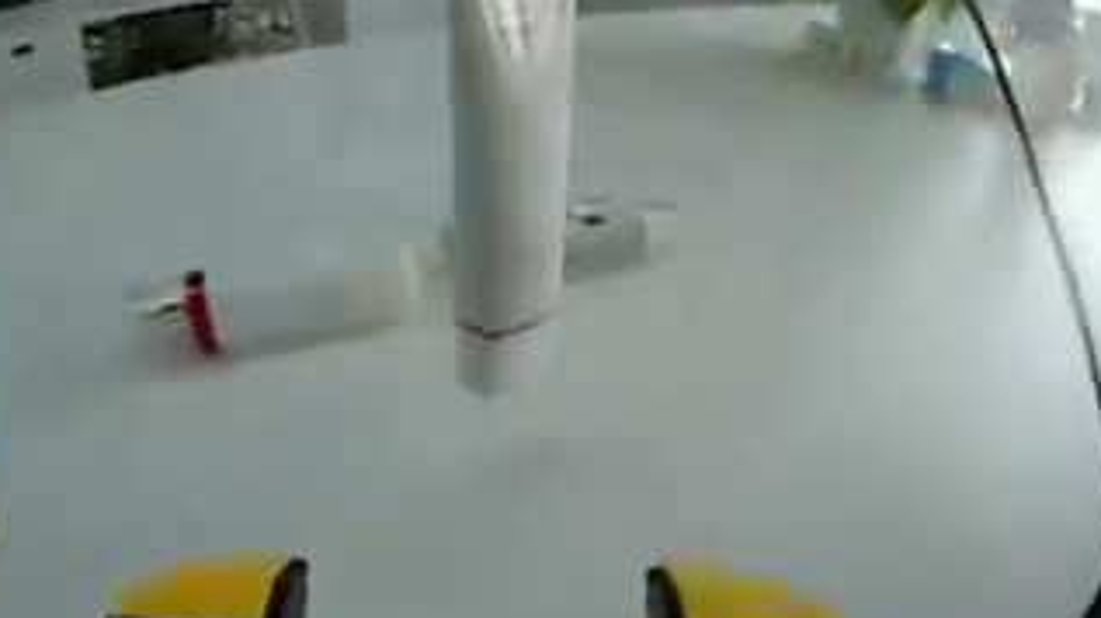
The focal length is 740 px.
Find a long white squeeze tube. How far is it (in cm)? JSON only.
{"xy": [512, 36], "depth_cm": 23.1}
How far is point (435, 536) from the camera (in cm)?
27.1
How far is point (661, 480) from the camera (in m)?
0.294
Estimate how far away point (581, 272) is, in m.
0.453
